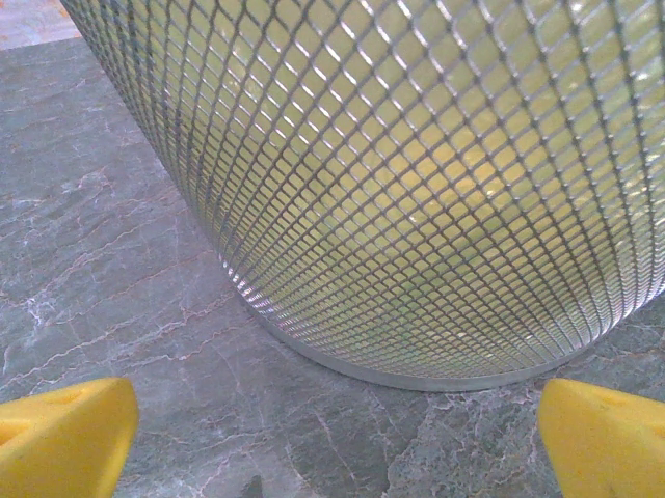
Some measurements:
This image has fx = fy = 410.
In terms of distance to the camera, between the spot at (65, 78) and the spot at (237, 458) the larger belongs to the spot at (65, 78).
Along the camera's viewing axis, the spot at (159, 254) is 0.203 m out.
The vector from the spot at (159, 254) to the spot at (482, 444) has a length of 0.166 m.
